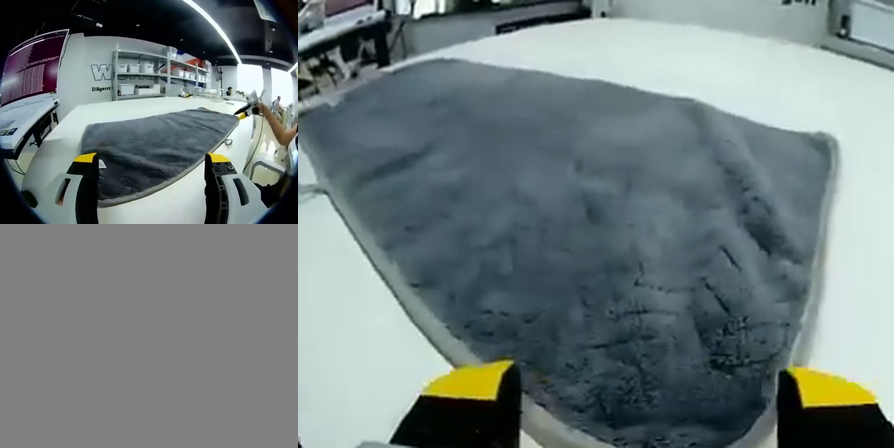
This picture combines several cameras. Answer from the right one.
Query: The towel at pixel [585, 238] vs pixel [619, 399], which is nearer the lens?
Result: pixel [619, 399]
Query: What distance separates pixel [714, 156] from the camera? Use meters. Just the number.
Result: 0.265
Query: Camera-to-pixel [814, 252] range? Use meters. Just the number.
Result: 0.172
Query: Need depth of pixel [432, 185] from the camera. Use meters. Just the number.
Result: 0.253
